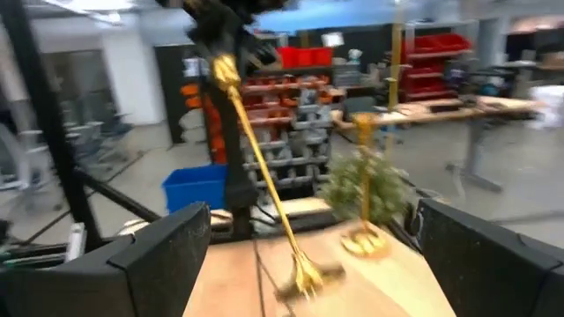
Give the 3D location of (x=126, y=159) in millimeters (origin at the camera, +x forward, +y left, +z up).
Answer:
(4551, 2504, 23)

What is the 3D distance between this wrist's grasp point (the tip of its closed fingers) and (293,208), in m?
0.739

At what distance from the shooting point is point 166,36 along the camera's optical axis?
4578 millimetres

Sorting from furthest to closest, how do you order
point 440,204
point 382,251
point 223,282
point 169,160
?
point 169,160
point 223,282
point 382,251
point 440,204

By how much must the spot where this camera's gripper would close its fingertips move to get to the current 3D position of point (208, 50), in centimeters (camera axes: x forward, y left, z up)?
(21.4, 9.5, 14.4)

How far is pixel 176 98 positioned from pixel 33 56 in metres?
4.126

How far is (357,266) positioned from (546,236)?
7.567 ft

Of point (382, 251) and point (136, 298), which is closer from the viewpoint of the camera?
point (136, 298)

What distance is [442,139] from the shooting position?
4.209 m

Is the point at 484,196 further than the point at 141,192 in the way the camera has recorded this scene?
No

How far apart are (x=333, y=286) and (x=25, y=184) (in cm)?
355.9

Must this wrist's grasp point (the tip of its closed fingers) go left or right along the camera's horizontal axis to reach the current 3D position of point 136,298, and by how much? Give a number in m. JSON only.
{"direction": "left", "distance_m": 0.043}

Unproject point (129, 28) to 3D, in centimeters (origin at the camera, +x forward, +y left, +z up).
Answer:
(468.7, 254.5, 219.5)

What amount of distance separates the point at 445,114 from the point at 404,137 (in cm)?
225.7

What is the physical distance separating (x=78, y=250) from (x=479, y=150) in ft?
10.457

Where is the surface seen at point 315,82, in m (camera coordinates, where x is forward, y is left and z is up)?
(2.316, -0.266, 0.639)

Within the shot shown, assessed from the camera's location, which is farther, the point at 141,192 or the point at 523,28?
the point at 523,28

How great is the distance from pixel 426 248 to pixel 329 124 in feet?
7.476

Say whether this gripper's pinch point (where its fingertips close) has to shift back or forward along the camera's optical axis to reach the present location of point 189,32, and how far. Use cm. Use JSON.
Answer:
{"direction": "forward", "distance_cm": 21.3}

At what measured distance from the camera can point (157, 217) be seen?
2.216 ft

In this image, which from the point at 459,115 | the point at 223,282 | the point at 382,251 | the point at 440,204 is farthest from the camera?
the point at 459,115

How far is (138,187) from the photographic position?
3.381 metres

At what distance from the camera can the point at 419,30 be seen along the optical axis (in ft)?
15.148

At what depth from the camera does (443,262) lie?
0.088 metres

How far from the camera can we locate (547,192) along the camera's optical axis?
2.474 metres

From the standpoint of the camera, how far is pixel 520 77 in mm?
4456

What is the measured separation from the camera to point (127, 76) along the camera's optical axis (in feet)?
16.064
